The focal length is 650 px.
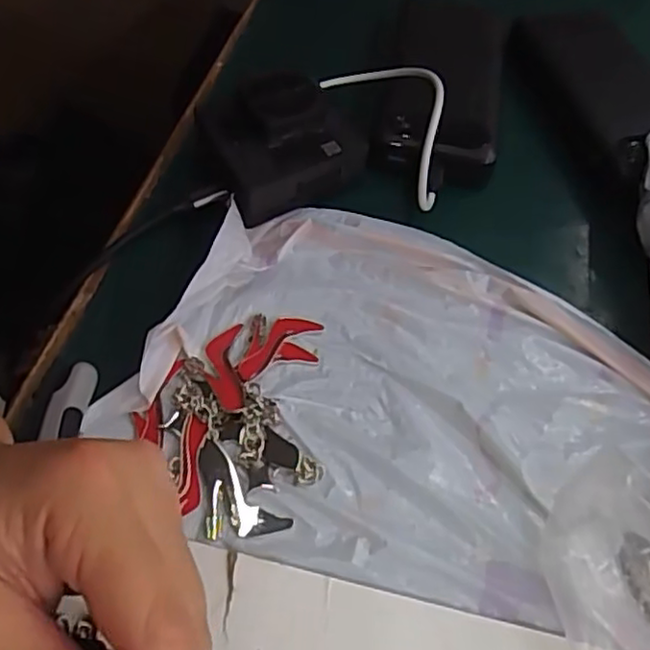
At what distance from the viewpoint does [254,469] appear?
0.286 metres

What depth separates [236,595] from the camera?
0.262 meters

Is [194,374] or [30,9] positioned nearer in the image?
[194,374]

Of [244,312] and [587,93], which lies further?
[587,93]

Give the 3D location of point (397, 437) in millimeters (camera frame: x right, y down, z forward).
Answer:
(30, 46, 297)

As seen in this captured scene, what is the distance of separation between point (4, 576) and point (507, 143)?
1.304ft

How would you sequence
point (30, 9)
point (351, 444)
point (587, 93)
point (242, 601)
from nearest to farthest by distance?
point (242, 601), point (351, 444), point (587, 93), point (30, 9)

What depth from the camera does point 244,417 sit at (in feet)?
0.961

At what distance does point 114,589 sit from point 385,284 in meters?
0.214

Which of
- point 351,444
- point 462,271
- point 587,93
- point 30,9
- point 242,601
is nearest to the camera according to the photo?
point 242,601

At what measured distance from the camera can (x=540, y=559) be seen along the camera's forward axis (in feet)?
0.915

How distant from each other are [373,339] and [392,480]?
6.6 cm

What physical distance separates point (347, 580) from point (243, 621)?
1.63 inches

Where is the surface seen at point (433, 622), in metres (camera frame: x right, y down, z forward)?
(0.039, 0.106, 0.266)

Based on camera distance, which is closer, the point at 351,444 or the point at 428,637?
the point at 428,637

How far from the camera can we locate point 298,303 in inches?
12.87

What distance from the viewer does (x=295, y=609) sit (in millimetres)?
263

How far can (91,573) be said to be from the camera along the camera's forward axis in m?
0.160

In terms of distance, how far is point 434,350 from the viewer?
0.321 meters

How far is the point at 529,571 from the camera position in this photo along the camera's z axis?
0.276m

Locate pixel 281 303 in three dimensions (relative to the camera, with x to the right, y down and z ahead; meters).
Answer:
(-0.022, -0.013, 0.325)

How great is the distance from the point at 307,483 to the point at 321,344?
0.216 ft
